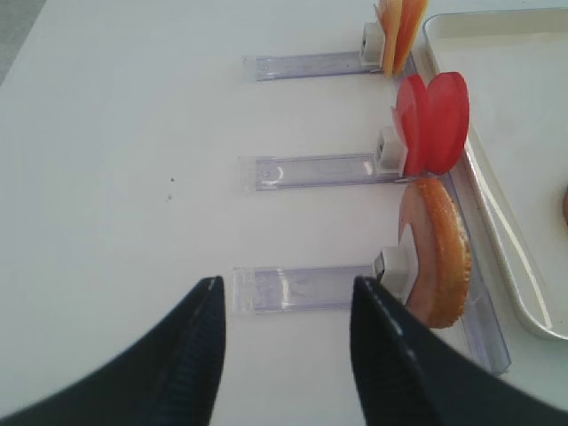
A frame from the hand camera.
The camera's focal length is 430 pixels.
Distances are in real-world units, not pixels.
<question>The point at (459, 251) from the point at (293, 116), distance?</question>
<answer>245 mm.</answer>
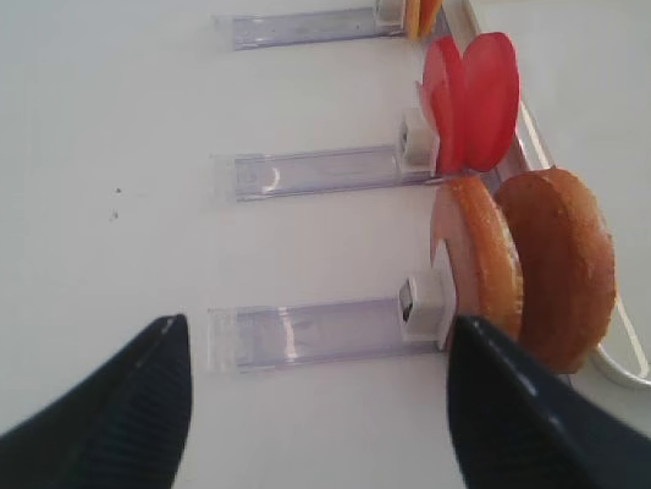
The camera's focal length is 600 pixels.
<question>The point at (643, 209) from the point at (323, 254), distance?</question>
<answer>200 mm.</answer>
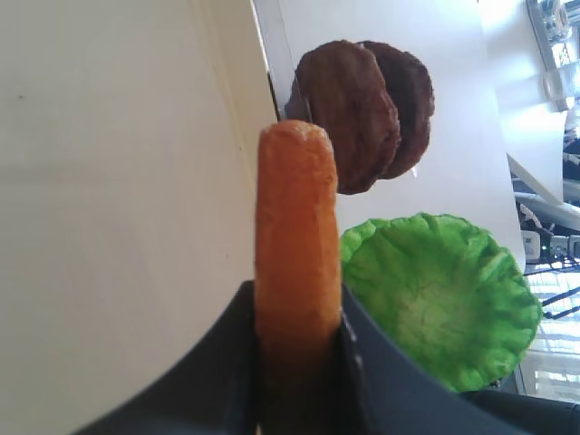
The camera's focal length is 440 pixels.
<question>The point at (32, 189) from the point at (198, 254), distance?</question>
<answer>85 mm.</answer>
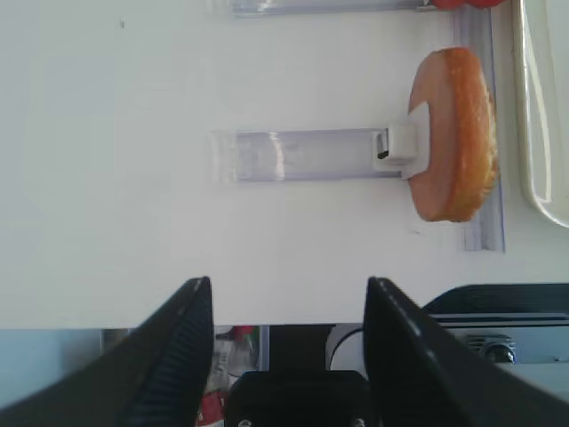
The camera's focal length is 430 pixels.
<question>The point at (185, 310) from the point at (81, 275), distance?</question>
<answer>232 mm.</answer>
